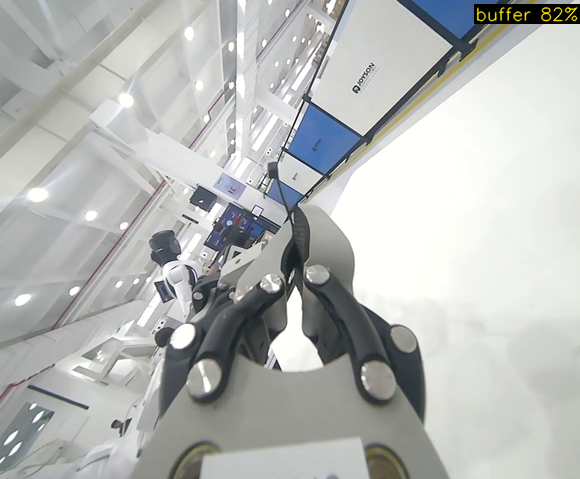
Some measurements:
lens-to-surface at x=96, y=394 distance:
455 centimeters
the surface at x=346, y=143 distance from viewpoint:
274 centimeters
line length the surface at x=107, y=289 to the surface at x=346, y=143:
578 centimeters
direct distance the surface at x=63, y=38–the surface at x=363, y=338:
433 centimeters
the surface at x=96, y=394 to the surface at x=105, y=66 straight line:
532 centimeters
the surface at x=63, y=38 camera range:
260 centimeters
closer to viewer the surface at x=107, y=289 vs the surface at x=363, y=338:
The surface at x=363, y=338
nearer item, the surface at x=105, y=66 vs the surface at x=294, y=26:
The surface at x=105, y=66
